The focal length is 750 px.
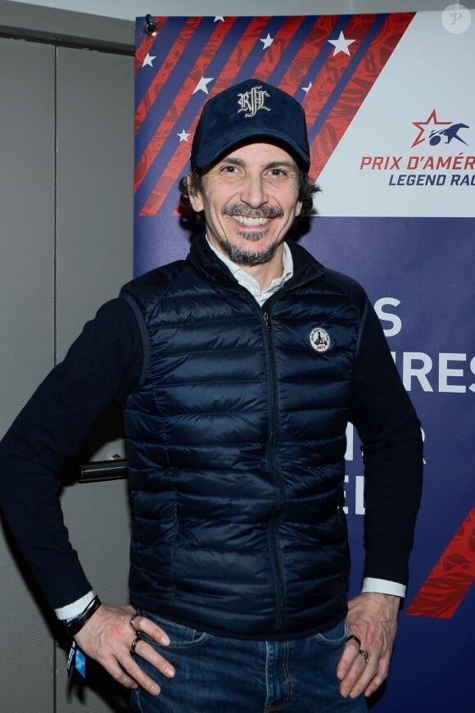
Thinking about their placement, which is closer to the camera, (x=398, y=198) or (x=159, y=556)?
(x=159, y=556)

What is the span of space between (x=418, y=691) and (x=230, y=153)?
1.40 meters

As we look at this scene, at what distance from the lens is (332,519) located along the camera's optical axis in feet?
4.83

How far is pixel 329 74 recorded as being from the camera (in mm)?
1837

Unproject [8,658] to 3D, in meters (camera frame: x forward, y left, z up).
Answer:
(2.13, 0.65, -0.86)

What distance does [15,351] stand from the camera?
2.08 metres

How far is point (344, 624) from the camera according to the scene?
4.93ft

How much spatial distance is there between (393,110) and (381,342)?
0.62 meters

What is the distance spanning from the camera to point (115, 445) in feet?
7.18

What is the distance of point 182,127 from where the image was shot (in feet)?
6.03

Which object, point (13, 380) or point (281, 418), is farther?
point (13, 380)

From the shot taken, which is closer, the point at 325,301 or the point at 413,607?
the point at 325,301

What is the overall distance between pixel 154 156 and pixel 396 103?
24.0 inches

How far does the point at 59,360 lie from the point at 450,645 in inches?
51.0

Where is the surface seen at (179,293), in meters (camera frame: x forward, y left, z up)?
(1.44, 0.11, 0.12)

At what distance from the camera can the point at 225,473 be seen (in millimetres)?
1382

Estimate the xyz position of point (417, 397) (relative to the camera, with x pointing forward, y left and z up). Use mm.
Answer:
(1872, -451, -102)

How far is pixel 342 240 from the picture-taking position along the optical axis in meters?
1.87

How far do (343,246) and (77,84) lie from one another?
0.90 m

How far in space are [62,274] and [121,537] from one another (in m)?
0.81

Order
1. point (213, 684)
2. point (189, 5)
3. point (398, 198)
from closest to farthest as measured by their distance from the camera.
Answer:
point (213, 684), point (398, 198), point (189, 5)

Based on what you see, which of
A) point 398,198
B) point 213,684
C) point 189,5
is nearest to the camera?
point 213,684

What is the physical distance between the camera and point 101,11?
2115mm
